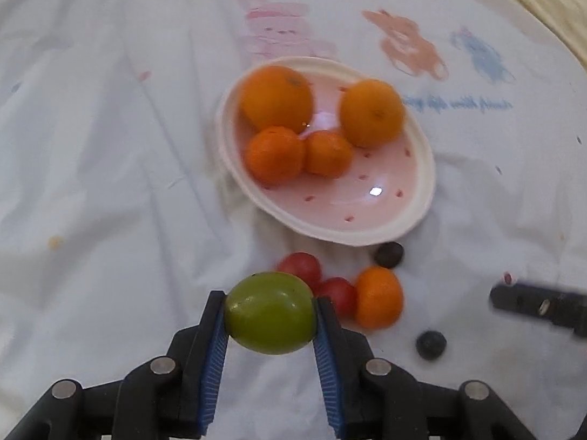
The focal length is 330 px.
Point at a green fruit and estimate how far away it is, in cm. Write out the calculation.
Location: (268, 310)
Endpoints: (224, 313), (314, 313)
Span in the image = 314 - 224 = 90 px
Actual span ~ 3.0 cm
Depth = focal length * actual span / span in the image = 330 * 3.0 / 90 = 11.0 cm
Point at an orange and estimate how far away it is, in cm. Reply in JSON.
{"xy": [277, 93], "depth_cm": 23.9}
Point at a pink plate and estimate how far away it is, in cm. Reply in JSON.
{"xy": [379, 201], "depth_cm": 27.8}
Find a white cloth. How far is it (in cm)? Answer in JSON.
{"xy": [85, 217], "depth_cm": 19.9}
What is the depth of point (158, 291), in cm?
20.0
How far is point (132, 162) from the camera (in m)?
0.23
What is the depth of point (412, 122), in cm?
29.8
